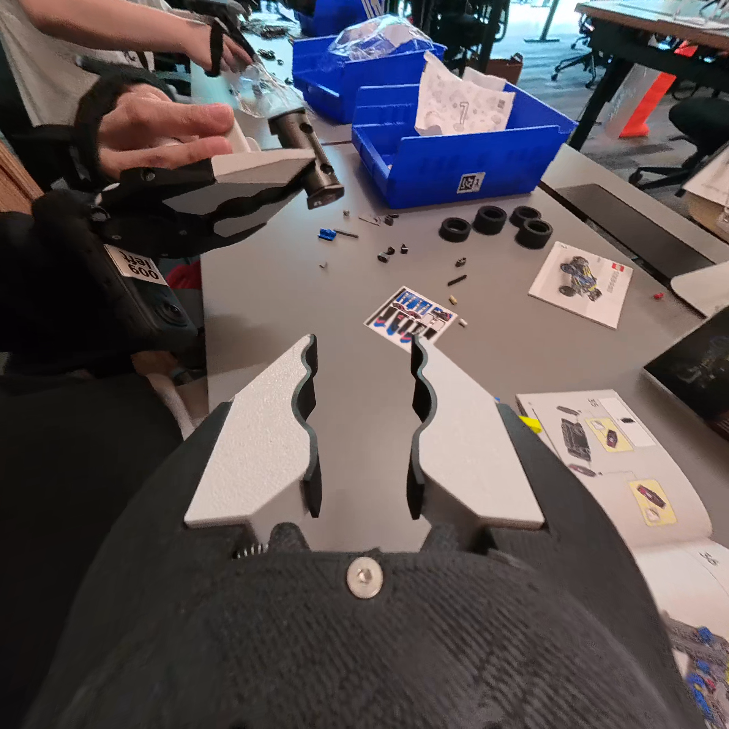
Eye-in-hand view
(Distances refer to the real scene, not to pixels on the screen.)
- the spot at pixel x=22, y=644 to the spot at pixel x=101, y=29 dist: 40.5 inches
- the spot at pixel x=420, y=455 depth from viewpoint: 3.0 inches
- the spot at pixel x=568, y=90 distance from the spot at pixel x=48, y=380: 183.9 inches
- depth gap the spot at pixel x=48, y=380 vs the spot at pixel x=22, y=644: 3.8 inches
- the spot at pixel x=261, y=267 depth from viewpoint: 15.9 inches
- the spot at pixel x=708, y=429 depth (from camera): 11.5 inches
